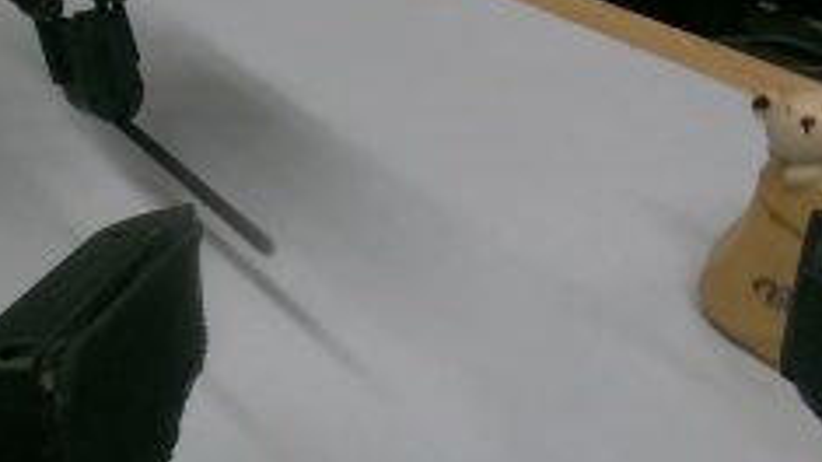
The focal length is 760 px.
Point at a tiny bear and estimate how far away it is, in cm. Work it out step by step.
Position in the image: (813, 117)
Edges: (811, 89), (811, 183)
Size in the image = 183 - 89 = 94 px
Physical size ≈ 3.0 cm
Depth = focal length * physical size / size in the image = 760 * 3.0 / 94 = 24.3 cm
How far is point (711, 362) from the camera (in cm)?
28.5
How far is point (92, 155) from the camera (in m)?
0.371
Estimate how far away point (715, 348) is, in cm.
29.2
